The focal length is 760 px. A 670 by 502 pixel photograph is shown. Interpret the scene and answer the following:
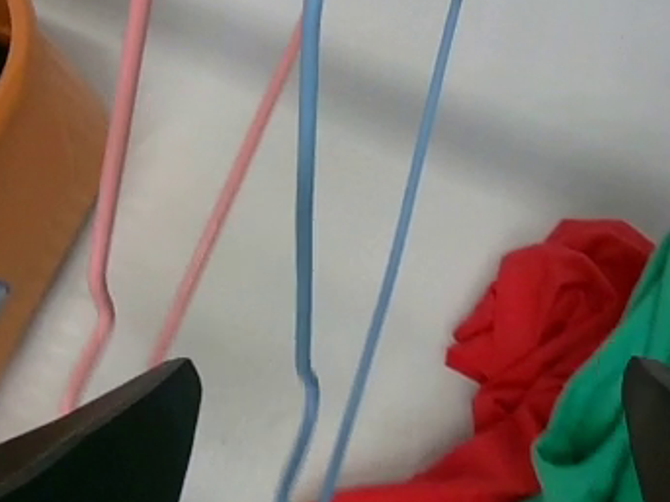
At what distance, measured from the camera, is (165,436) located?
13.5 centimetres

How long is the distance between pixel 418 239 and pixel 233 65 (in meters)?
0.20

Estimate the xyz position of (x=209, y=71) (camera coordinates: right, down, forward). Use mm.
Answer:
(-94, -137, 604)

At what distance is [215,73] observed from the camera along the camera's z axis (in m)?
0.60

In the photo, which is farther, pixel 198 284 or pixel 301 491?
pixel 198 284

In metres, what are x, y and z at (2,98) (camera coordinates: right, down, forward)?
(-0.174, -0.080, 0.425)

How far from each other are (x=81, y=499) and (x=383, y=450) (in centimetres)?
42.0

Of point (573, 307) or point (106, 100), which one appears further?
point (106, 100)

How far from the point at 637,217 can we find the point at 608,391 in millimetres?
212

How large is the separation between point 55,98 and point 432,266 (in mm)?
262

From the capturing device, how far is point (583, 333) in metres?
0.46

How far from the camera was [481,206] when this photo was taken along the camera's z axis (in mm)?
541

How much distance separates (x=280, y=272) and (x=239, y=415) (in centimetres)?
10.4

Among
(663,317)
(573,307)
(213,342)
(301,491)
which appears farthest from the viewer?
(213,342)

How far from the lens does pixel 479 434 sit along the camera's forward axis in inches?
17.70

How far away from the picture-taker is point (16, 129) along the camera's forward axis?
44.3cm

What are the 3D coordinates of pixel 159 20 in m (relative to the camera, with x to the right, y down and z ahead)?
(-0.136, -0.180, 0.623)

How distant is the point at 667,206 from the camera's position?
519 mm

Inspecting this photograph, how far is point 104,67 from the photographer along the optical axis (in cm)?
61.9

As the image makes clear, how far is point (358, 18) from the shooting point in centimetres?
59.7

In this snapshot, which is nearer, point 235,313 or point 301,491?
point 301,491

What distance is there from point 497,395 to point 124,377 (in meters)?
0.26

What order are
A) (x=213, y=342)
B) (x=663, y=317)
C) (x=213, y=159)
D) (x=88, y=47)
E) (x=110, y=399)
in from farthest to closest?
(x=88, y=47) > (x=213, y=159) > (x=213, y=342) > (x=663, y=317) > (x=110, y=399)
